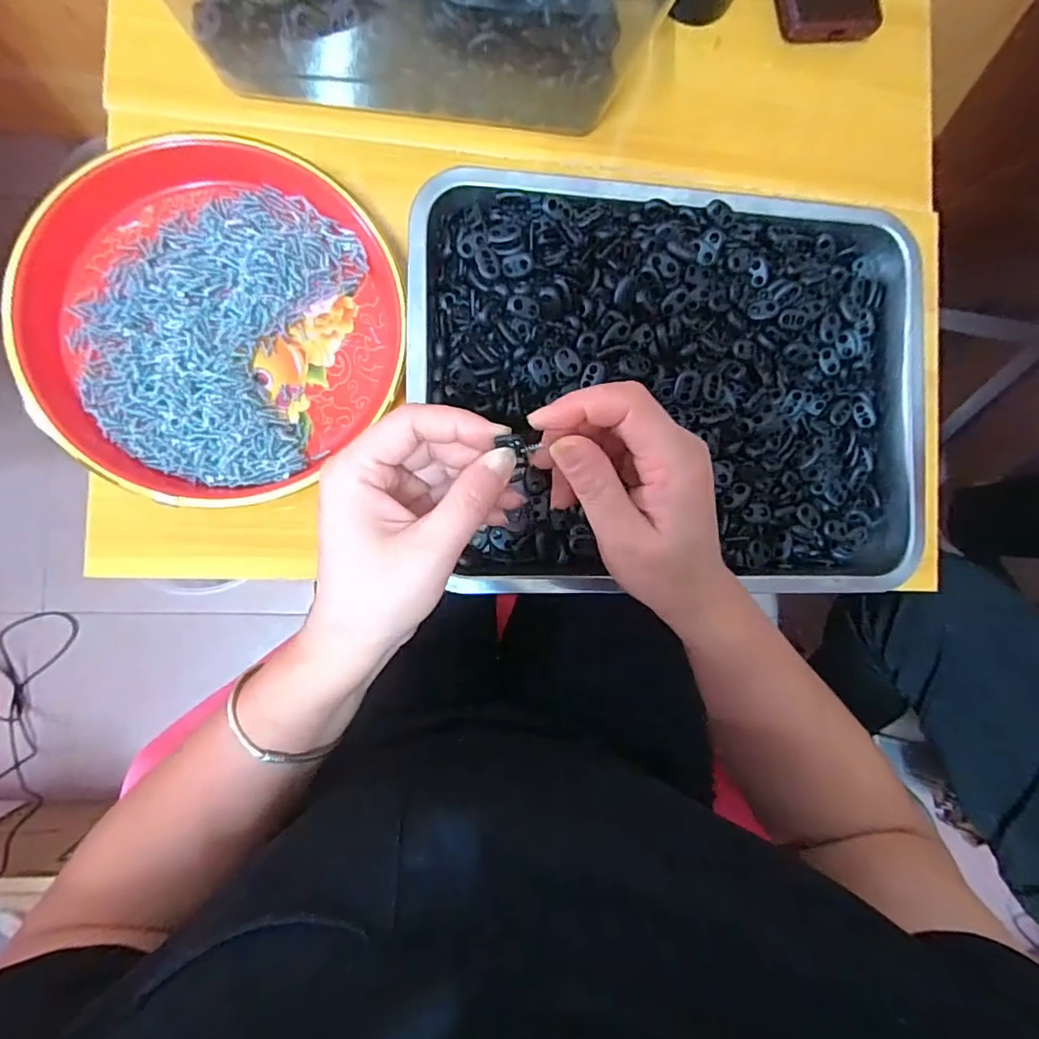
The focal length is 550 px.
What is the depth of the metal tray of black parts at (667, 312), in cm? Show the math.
Edges: (405, 376), (929, 376)
Physical size ≈ 35.4 cm
Size in pixels = 929 − 405 = 524 px
Depth = focal length × physical size / size in pixels = 550 × 35.4 / 524 = 37.2 cm
